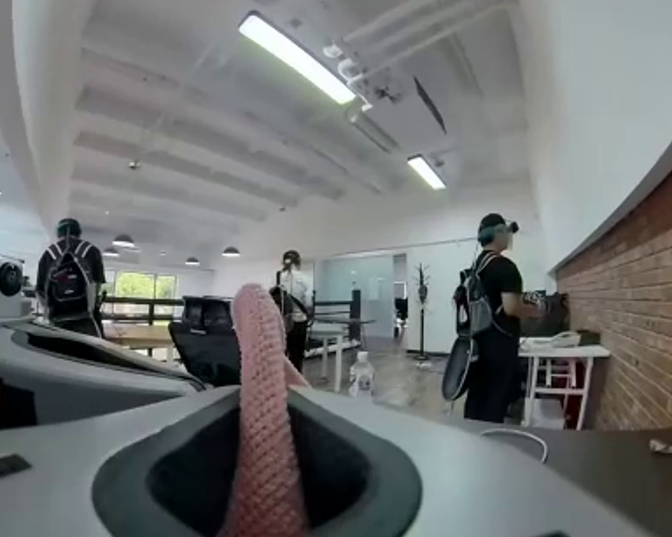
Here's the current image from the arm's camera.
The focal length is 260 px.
<question>Which is the more faraway one, the cloth at (x=265, y=333) or point (x=434, y=369)?</question>
<answer>point (x=434, y=369)</answer>
<question>How far off is point (x=448, y=42) from whoever took this picture, in m?</question>
<answer>1.90</answer>
<question>If I'm looking through this camera, how far away is point (x=270, y=193), in m?</question>
<answer>5.12</answer>
<question>What is the depth value of point (x=427, y=118), in m?</question>
<answer>2.62</answer>
<question>Please report the distance between the lens and point (x=275, y=97). (Unit: m)</question>
<answer>2.68</answer>
